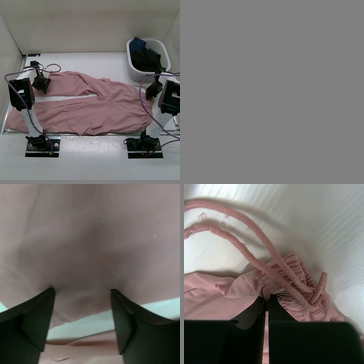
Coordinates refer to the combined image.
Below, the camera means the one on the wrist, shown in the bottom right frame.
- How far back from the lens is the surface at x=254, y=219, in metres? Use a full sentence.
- The surface at x=254, y=219 lies at roughly 0.102 metres from the camera.
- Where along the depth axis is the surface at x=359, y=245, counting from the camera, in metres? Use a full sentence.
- The camera is separated from the surface at x=359, y=245 by 0.115 metres.
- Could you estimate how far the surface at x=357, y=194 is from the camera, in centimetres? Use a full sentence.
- The camera sees the surface at x=357, y=194 at a depth of 9.0 centimetres.
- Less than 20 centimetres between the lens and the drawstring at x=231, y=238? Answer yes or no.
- yes
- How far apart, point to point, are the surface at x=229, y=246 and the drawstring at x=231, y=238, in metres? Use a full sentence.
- Taking depth into account, the surface at x=229, y=246 and the drawstring at x=231, y=238 are 0.009 metres apart.
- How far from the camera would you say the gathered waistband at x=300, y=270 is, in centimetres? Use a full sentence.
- Relative to the camera, the gathered waistband at x=300, y=270 sits at a depth of 12.1 centimetres.
